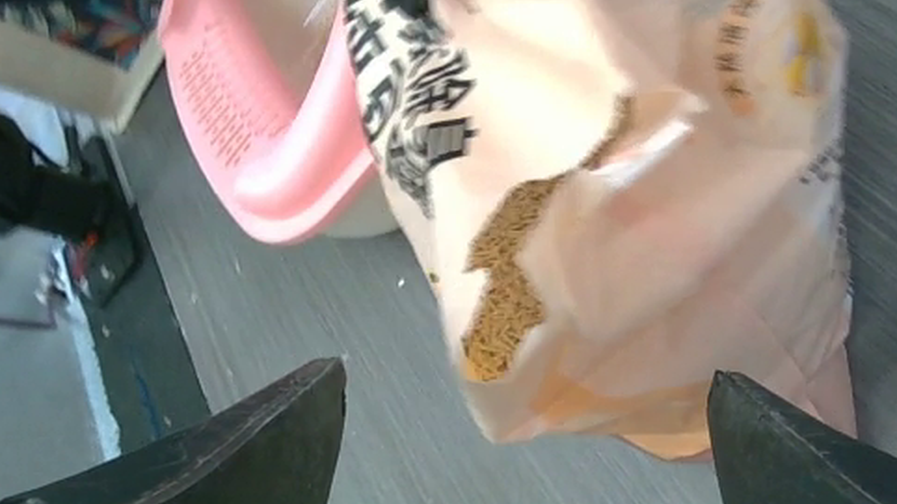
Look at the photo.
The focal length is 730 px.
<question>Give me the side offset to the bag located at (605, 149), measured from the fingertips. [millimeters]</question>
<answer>About 19 mm to the right, I think.</answer>
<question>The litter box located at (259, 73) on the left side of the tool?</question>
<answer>yes</answer>
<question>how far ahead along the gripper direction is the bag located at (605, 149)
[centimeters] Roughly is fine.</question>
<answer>It's 5 cm.</answer>
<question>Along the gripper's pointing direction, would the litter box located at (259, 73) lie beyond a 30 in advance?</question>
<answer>no</answer>
